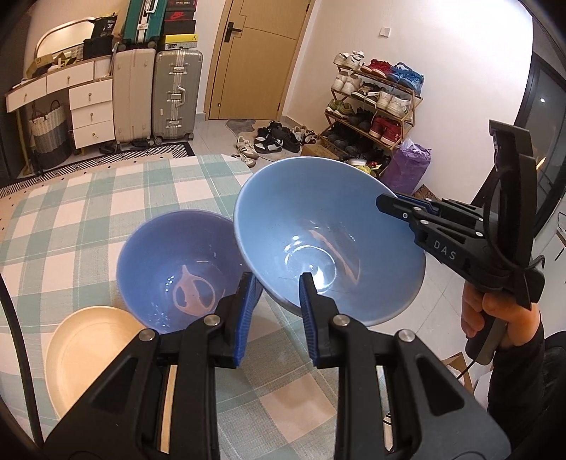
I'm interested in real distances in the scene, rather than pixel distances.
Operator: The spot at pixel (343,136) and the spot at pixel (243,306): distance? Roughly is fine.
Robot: about 225 cm
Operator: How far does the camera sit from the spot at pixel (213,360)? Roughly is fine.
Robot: about 7 cm
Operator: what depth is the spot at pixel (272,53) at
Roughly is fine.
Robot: about 227 cm
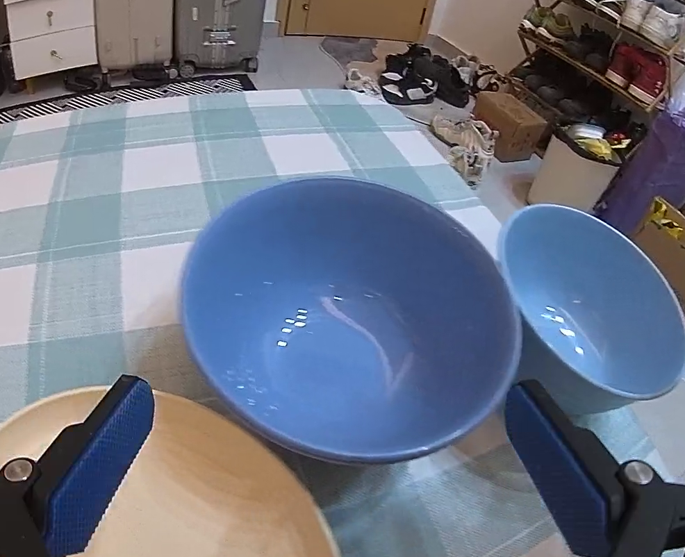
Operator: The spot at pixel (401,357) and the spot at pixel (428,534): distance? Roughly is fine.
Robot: about 14 cm
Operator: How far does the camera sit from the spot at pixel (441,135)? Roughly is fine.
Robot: about 169 cm
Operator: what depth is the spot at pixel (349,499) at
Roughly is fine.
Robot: about 27 cm
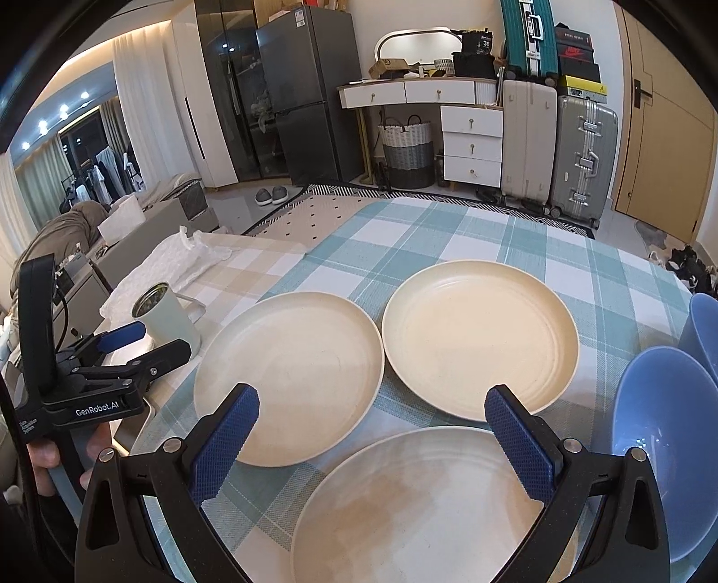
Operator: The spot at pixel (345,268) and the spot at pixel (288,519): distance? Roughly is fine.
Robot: about 34 cm
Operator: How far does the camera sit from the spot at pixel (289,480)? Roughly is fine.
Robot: about 21 cm
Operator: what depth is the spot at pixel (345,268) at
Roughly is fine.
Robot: about 42 cm
